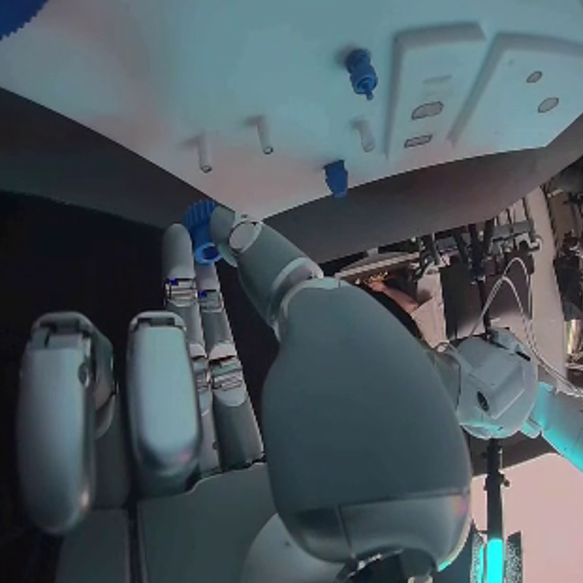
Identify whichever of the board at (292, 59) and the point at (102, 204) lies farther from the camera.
the point at (102, 204)

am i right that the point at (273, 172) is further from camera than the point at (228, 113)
yep

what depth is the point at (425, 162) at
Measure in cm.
approx. 24 centimeters

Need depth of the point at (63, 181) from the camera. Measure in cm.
approx. 13 centimeters

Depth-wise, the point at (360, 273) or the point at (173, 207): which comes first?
the point at (173, 207)

